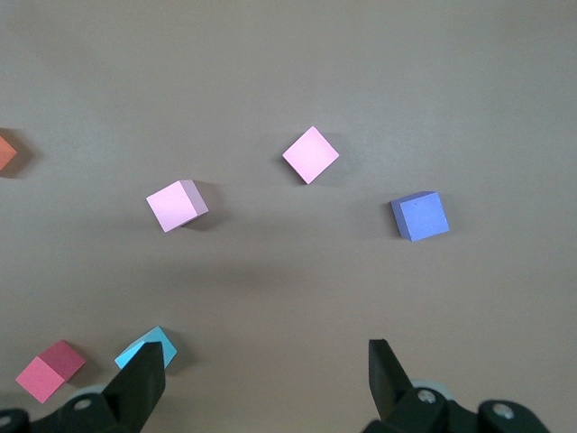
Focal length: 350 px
**Assuming the lens faces south, is the pink block at (311,153) east or west of the red block at (57,364)?**
west

**Which of the red block at (57,364) or the pink block at (311,153) could be slid right, as the camera sees it, without getting any closer to the other?**
the pink block

**If a hook dragged the light blue block at (419,212) horizontally until it reached the nearer side edge of the picture, would it move right or left?**
right

**Which way should the wrist camera pan, left or right, to push the light blue block at (419,212) out of the image soonest?**
left

